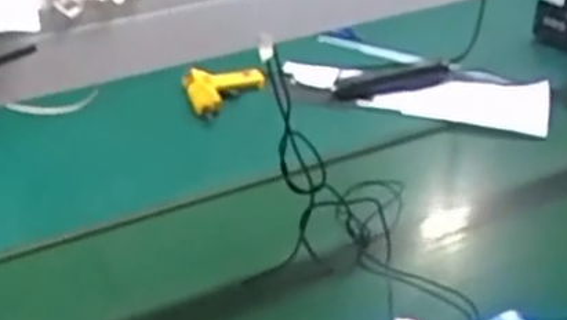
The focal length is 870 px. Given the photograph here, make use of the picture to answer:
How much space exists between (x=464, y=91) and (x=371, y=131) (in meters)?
0.177

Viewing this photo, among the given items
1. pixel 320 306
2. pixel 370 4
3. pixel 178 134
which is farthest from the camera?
pixel 178 134

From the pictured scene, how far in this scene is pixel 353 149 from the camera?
1.278 m

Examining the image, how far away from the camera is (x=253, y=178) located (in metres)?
1.181

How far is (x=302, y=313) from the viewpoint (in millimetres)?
1029

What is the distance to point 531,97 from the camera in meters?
1.350

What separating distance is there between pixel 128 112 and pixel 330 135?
0.399 metres

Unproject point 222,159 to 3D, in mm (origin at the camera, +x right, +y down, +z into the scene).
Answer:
(-111, -1, 1588)

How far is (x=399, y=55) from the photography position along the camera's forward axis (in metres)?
1.475

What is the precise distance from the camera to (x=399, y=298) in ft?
3.342

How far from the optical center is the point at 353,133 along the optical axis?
130.2 cm

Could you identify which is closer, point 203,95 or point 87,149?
point 203,95

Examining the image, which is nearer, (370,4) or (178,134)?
(370,4)

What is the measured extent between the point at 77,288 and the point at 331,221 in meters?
0.328

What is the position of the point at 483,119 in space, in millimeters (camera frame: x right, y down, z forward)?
(307, -62, 1332)

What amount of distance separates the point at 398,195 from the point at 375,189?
0.050 m

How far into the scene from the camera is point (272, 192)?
115.3cm

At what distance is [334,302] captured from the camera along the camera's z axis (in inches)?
40.21

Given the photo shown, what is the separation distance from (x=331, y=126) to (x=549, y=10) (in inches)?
18.23

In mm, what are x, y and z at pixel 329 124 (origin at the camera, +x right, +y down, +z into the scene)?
(68, -53, 1301)

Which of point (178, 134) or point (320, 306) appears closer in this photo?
point (320, 306)

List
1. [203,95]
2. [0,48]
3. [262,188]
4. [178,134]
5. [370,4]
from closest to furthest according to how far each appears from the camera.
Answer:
[0,48] < [370,4] < [262,188] < [203,95] < [178,134]

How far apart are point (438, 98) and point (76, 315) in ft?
2.142
